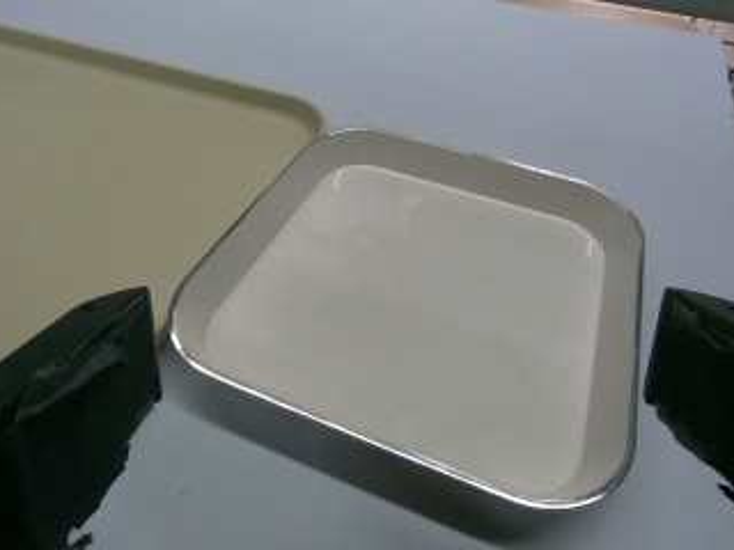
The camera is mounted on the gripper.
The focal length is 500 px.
the metal tray at (411, 310) distance from viewpoint: 7.7 in
the spot at (209, 175) camera depth: 9.6 in
camera distance difference the spot at (673, 147) vs the spot at (276, 250): 2.5 in
nearest to cam (the spot at (375, 321)|the spot at (551, 441)): the spot at (551, 441)
Euclidean distance the spot at (673, 147) to the metal tray at (411, 310): 7.5 in
dist the spot at (209, 175) to the spot at (154, 250): 2.1 in
depth to the spot at (154, 250): 8.2 in
distance camera to the spot at (498, 186): 9.4 in
